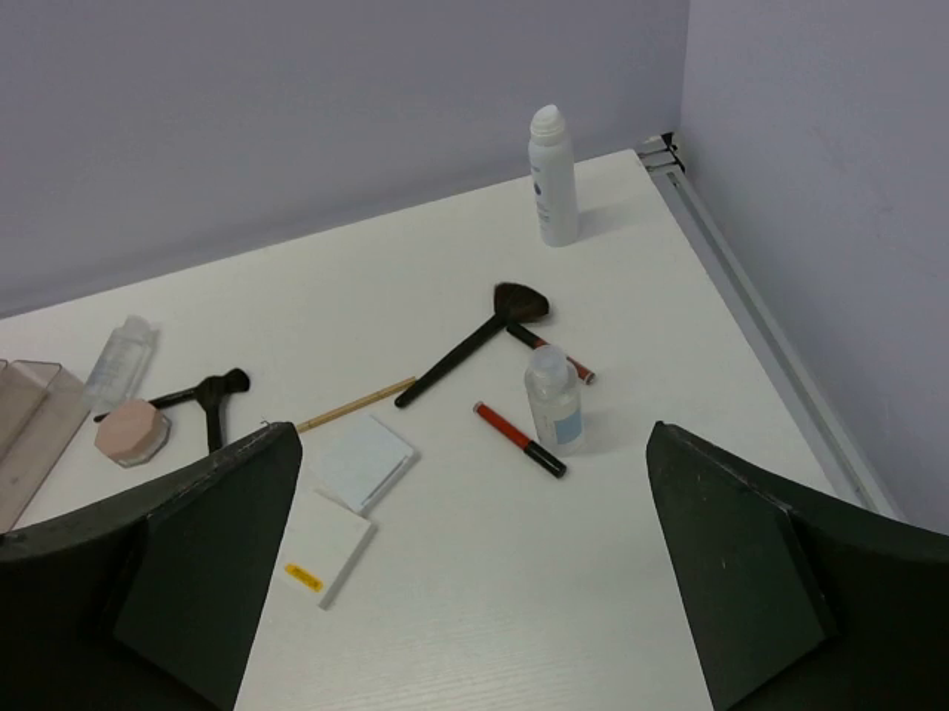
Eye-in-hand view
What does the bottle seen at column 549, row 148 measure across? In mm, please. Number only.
40

